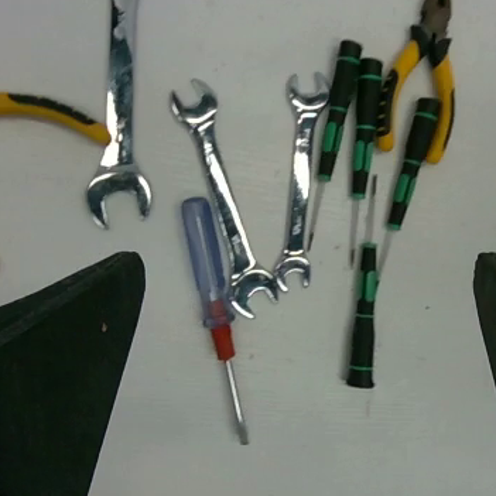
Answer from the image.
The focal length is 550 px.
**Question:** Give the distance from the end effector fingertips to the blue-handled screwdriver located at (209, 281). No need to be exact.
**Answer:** Roughly 21 centimetres

